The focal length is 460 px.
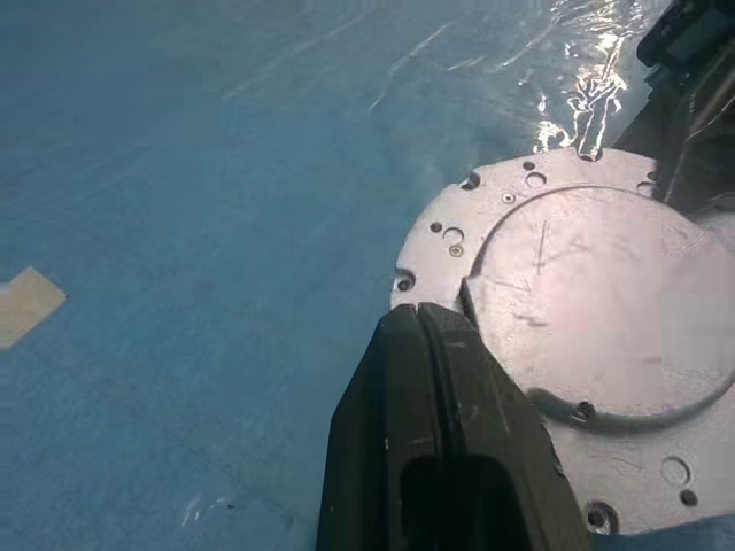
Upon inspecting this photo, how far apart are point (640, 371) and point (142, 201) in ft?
0.606

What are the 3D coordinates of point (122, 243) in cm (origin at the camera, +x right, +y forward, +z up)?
(-9.5, 17.0, 1.4)

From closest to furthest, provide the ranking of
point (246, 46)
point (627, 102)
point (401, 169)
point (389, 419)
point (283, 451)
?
point (389, 419) < point (283, 451) < point (401, 169) < point (627, 102) < point (246, 46)

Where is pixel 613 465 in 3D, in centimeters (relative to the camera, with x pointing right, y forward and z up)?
(4.7, 8.6, -3.6)

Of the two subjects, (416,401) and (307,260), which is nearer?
(416,401)

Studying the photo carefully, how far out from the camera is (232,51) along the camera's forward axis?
273mm

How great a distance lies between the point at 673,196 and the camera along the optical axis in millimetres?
118

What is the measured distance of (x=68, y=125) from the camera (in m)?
0.223

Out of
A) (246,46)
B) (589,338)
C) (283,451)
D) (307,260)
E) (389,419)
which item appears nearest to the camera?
(389,419)

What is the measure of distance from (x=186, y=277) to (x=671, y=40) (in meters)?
0.187

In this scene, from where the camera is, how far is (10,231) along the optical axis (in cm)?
17.6

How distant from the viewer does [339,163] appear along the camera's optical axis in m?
0.202

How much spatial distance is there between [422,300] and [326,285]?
0.056 metres

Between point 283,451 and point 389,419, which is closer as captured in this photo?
point 389,419

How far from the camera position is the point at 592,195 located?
118 millimetres

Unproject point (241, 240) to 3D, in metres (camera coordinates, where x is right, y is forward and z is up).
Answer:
(-0.049, 0.171, 0.016)

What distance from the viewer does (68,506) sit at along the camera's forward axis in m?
0.113

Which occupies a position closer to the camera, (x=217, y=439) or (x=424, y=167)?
(x=217, y=439)

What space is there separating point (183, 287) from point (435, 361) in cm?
11.3

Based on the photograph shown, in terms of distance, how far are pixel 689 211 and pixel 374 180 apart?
0.116 meters

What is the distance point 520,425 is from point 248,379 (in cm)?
9.3

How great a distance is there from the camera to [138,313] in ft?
0.492

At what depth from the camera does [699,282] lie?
103 millimetres
